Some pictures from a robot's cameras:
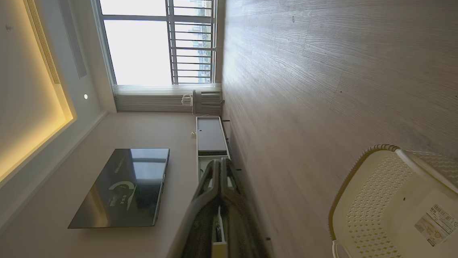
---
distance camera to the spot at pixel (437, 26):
0.40 metres
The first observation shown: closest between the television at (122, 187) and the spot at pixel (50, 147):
The television at (122, 187)
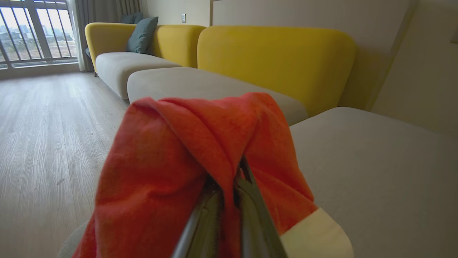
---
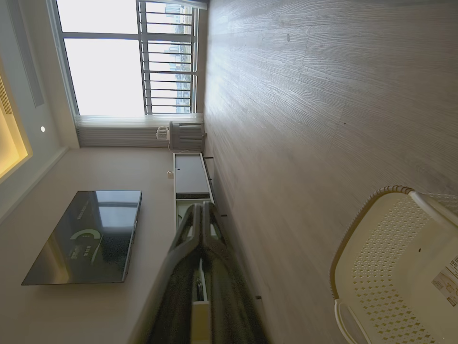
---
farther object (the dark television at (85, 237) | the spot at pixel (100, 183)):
The spot at pixel (100, 183)
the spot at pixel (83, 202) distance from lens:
2.40 metres
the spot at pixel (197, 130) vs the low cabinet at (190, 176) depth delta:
1.24 metres
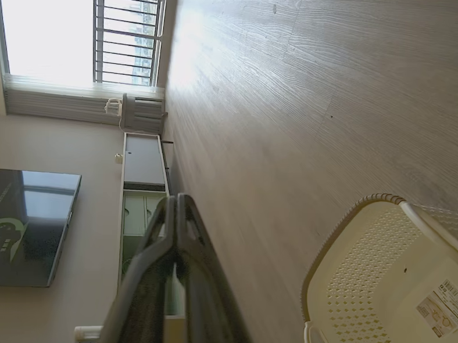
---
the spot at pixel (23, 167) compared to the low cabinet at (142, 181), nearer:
The low cabinet at (142, 181)
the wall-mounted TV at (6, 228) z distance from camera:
1.82 metres
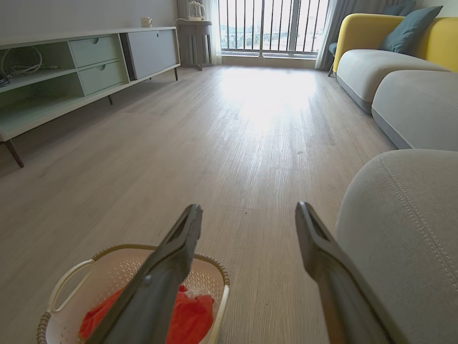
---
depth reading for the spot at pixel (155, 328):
0.07 metres
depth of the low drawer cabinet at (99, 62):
1.50 metres
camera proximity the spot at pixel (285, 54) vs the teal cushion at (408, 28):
The teal cushion at (408, 28)
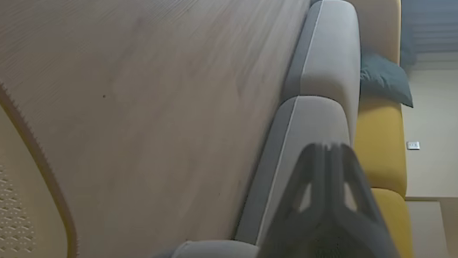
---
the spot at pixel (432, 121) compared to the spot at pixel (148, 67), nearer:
The spot at pixel (148, 67)
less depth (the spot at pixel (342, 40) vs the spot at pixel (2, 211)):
The spot at pixel (2, 211)
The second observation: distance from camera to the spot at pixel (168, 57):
1.80 metres
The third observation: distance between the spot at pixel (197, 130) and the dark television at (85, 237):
2.14 metres
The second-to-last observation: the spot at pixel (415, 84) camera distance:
1.04 metres
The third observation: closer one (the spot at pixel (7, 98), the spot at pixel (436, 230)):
The spot at pixel (436, 230)
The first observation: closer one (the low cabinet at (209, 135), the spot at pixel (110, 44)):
The low cabinet at (209, 135)
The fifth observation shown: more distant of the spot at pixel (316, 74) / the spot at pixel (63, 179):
The spot at pixel (316, 74)
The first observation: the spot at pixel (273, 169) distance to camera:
1.33 metres
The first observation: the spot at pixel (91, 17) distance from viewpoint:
3.26 metres
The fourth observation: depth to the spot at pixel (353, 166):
0.69 metres
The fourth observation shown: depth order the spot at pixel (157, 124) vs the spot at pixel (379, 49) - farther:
The spot at pixel (157, 124)
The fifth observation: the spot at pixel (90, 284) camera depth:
0.49 metres
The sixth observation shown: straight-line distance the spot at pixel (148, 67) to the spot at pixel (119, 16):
0.14 metres
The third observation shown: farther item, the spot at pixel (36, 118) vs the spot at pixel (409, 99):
The spot at pixel (36, 118)
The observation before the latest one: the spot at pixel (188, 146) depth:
1.27 metres
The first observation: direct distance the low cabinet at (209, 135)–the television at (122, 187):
1.10 metres
